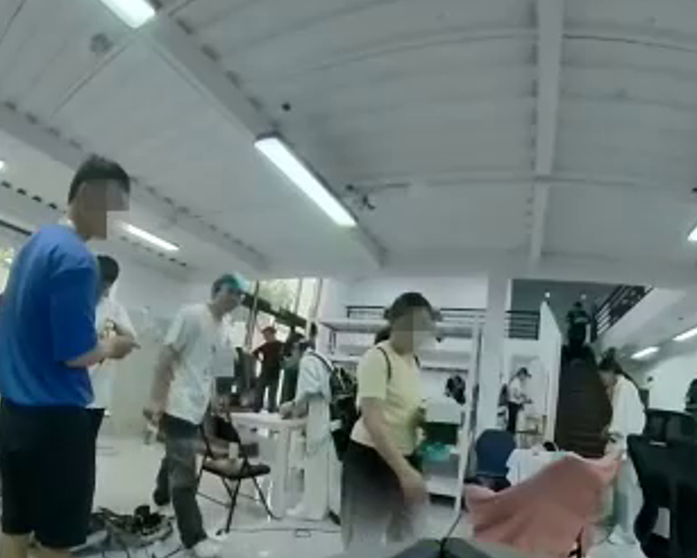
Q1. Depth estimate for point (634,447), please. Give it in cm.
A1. 120.3 centimeters

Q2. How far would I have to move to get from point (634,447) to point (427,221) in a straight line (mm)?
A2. 2937 millimeters

